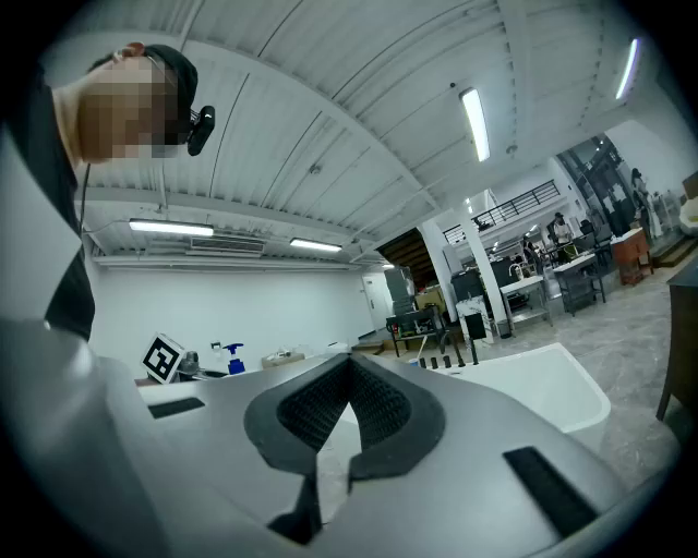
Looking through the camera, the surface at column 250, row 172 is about 161.5 centimetres away.
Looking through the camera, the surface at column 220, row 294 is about 283.2 centimetres away.
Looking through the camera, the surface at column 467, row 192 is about 268.4 centimetres away.
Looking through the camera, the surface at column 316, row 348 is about 384.5 centimetres away.
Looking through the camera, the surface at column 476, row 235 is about 261.0 centimetres away.
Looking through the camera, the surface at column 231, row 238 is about 250.9 centimetres away.
